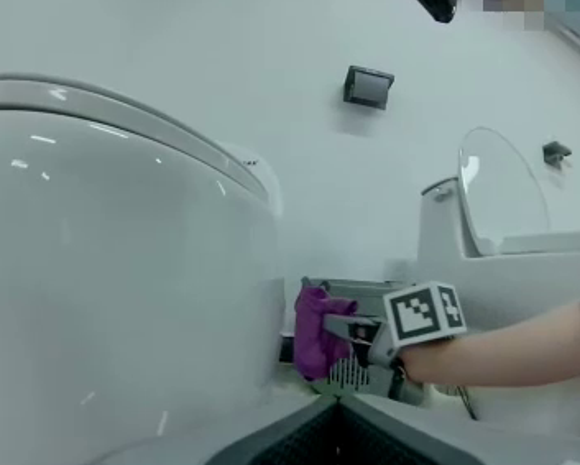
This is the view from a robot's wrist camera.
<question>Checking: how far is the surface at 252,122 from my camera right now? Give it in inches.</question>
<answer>36.8 in</answer>
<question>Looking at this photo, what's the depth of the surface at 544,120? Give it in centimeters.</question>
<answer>93.2 cm</answer>
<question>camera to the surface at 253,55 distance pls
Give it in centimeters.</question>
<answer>97.9 cm</answer>
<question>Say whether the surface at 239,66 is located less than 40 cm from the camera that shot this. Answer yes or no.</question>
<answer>no</answer>
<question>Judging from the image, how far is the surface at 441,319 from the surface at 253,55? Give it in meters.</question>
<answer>1.180 m</answer>
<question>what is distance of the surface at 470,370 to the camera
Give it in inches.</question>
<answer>7.6 in</answer>
